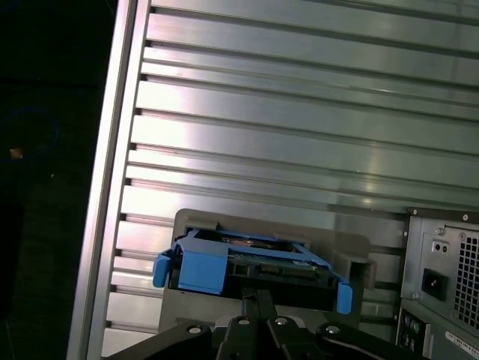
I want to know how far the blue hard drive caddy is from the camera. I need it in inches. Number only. 6.8
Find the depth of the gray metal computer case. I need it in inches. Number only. 10.8
